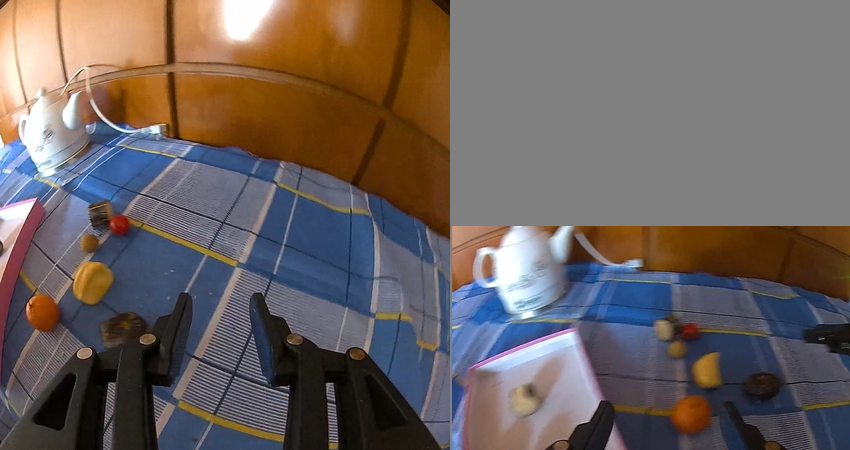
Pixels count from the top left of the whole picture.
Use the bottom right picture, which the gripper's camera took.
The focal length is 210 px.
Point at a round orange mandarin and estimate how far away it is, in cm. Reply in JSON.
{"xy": [690, 414], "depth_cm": 20.5}
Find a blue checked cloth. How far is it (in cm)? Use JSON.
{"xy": [786, 357], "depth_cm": 32.2}
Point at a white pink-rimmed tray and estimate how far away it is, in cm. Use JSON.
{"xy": [555, 371], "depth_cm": 26.0}
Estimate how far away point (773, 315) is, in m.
0.406
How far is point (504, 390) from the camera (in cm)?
22.7
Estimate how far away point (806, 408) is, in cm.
24.7
